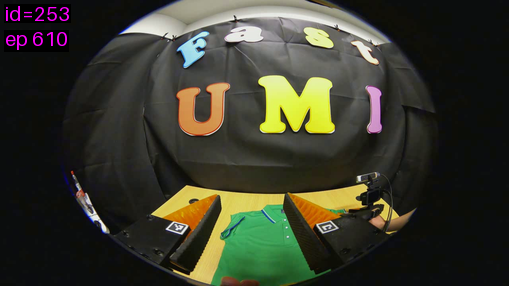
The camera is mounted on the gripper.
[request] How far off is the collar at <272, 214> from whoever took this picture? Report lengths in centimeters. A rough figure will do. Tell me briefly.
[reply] Approximately 41 centimeters.
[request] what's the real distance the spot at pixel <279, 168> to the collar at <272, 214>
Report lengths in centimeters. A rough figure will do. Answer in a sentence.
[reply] It comes to 23 centimeters.
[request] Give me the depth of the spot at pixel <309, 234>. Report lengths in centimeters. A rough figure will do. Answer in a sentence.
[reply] It's about 6 centimeters away.
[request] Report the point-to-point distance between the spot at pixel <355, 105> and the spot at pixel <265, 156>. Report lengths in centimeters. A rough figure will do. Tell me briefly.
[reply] 53 centimeters
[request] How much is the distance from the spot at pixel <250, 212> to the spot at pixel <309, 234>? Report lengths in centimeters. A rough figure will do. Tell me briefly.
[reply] ~44 centimeters
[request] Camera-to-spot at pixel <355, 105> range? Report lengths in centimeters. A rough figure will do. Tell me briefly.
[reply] 44 centimeters, roughly.
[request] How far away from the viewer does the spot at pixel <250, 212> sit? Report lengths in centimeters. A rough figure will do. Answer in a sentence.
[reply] It's roughly 44 centimeters from the lens.
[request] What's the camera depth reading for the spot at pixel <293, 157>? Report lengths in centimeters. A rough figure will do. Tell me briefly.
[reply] Estimated at 52 centimeters.
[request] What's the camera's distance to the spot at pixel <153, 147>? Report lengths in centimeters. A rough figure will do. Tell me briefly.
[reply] Close to 57 centimeters.
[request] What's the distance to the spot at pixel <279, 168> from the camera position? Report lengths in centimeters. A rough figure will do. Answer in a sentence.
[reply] Its depth is about 54 centimeters.
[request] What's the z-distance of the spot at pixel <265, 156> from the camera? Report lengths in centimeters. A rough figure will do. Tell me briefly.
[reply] Roughly 54 centimeters from the viewpoint.
